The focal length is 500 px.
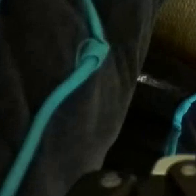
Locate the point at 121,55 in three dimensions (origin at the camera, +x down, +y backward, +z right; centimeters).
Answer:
(-1.6, -18.5, 0.9)

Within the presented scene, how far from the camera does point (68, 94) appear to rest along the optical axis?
0.147m

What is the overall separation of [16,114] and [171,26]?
0.231 m

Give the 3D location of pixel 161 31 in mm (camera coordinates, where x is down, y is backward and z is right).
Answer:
(-47, -346, 44)

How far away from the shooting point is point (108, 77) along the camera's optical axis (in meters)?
0.172

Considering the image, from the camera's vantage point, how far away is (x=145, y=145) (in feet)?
0.955

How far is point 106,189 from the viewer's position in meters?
0.118

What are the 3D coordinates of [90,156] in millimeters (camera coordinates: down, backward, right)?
(18, -163, -2)

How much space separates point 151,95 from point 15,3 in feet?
0.570

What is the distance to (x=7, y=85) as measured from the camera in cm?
12.9

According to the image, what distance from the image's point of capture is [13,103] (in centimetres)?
13.0

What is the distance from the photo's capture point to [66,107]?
146 mm

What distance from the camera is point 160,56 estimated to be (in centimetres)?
34.1

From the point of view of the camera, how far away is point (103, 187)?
11.9cm
